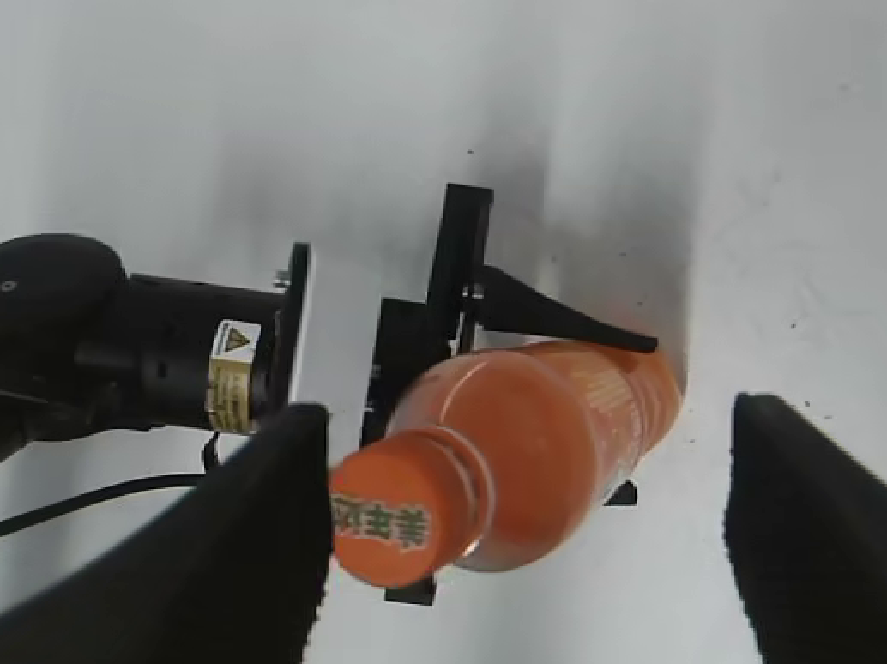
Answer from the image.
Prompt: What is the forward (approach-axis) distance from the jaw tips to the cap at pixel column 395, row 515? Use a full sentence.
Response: For the fingertips to be even with the cap at pixel column 395, row 515, the arm must advance 3.4 cm.

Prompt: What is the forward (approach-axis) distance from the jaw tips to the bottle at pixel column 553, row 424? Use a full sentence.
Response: For the fingertips to be even with the bottle at pixel column 553, row 424, the arm must advance 7.7 cm.

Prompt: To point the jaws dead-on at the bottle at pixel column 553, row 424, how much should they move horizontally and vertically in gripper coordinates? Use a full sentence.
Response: The in-plane displacement from the gripper axis to the bottle at pixel column 553, row 424 amounts to 0.7 cm right and 4.4 cm down.

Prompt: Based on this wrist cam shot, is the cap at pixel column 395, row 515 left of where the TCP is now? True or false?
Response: True.

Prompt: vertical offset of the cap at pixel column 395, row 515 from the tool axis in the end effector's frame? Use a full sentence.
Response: The up/down move of the end effector in its own frame that lines it up with the cap at pixel column 395, row 515 is 3.6 cm down.

